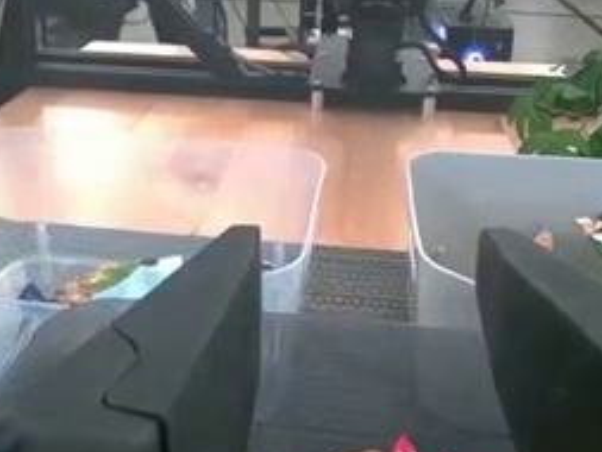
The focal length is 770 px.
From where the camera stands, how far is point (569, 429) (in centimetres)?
8.2

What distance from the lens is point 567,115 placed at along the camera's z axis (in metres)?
0.540

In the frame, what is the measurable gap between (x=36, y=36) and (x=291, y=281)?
54.6 cm

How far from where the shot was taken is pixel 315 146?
2.141 feet

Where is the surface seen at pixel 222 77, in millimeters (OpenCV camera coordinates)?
(-77, -147, 750)

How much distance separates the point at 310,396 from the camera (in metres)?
0.312

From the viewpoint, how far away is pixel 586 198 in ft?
1.424

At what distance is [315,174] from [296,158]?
0.021 m

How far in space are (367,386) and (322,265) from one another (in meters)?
0.177

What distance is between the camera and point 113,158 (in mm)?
490

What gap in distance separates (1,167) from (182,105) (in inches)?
10.27

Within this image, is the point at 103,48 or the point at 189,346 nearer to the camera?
the point at 189,346

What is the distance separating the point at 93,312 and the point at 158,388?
0.244m

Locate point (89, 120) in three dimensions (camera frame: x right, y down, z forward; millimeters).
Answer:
(-190, -96, 691)

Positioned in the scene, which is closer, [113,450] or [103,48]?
[113,450]

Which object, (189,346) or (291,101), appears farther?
(291,101)

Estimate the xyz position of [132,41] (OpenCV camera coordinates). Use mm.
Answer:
(-170, -186, 764)

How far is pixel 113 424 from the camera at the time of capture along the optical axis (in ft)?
0.199

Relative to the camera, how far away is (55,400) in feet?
0.212

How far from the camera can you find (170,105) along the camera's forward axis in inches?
28.69

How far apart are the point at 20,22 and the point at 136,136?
18.4cm
